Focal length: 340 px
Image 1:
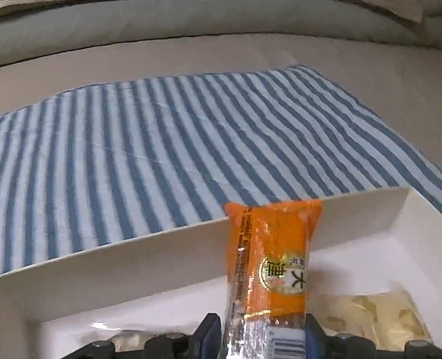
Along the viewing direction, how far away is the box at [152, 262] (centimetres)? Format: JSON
{"estimate_cm": 20.0}
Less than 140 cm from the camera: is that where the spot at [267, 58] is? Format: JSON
{"estimate": true}
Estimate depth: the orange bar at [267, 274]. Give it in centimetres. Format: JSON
{"estimate_cm": 13.3}
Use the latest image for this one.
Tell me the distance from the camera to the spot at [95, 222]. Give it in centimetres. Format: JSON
{"estimate_cm": 26.5}
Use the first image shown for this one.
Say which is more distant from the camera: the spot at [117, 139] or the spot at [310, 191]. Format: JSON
{"estimate": "spot at [117, 139]"}
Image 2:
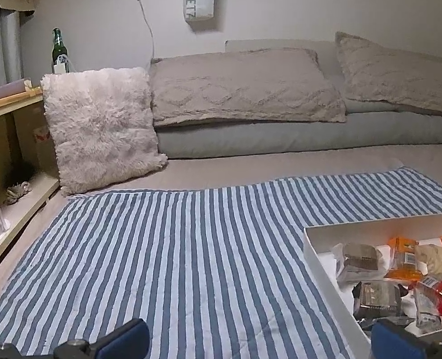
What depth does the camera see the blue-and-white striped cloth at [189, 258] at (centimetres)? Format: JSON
{"estimate_cm": 57.4}
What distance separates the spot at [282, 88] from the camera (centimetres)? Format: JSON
{"estimate_cm": 119.6}
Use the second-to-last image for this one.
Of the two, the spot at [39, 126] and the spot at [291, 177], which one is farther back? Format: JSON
{"estimate": "spot at [39, 126]"}
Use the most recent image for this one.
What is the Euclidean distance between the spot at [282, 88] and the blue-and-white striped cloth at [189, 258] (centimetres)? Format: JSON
{"estimate_cm": 82.8}
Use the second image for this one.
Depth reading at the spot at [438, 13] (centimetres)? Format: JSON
{"estimate_cm": 137.3}
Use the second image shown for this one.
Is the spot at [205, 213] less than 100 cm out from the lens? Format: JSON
{"estimate": true}
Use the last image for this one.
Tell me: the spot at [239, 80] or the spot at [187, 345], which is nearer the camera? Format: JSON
{"estimate": "spot at [187, 345]"}
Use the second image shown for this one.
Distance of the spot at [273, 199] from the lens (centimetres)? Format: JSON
{"estimate_cm": 77.7}
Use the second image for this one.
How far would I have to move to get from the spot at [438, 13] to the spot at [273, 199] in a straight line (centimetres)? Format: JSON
{"estimate_cm": 152.8}
